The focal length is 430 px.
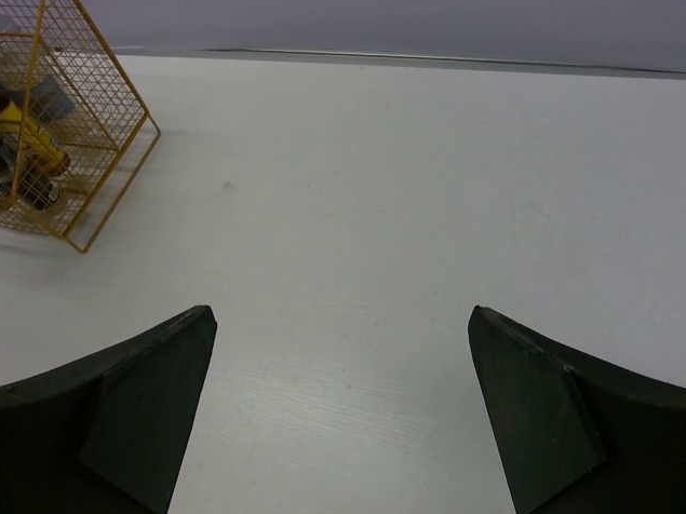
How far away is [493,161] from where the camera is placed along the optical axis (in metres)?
0.516

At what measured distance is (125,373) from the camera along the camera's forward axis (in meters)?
0.091

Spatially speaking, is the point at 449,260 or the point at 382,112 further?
the point at 382,112

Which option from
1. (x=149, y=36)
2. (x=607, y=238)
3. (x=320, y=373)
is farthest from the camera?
(x=149, y=36)

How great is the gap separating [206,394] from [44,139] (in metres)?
0.385

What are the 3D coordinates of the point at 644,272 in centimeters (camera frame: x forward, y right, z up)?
(42.1, 29.9, -1.5)

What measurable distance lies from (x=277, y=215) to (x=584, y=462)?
1.522 ft

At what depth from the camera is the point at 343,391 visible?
399 mm

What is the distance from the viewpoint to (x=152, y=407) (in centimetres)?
10.3

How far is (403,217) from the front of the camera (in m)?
0.491

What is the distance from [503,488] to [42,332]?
19.58 inches

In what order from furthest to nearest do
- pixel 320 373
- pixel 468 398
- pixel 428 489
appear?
pixel 320 373 > pixel 468 398 > pixel 428 489

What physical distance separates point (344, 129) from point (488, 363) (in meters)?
0.496

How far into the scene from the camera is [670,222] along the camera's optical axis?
445 millimetres

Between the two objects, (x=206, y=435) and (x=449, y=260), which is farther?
(x=449, y=260)

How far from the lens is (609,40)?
1.909 ft

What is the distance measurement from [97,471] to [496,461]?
13.72 inches

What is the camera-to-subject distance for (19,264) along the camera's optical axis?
52.7 centimetres

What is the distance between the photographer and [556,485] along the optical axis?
3.42 inches

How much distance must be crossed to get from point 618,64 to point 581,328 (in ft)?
1.431

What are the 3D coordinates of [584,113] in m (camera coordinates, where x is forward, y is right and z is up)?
(0.537, 0.307, 0.182)

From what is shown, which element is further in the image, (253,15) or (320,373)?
(253,15)

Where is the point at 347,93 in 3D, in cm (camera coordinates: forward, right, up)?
(61.4, 0.6, 23.7)
